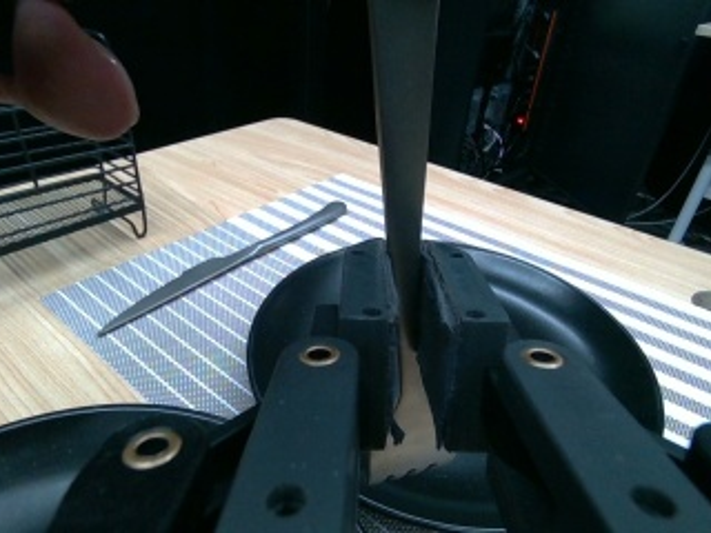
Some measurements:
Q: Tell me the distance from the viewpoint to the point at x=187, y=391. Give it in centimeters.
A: 25.4
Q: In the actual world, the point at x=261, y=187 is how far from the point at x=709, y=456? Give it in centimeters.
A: 45.1
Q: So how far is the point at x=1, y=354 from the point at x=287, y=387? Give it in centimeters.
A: 28.5
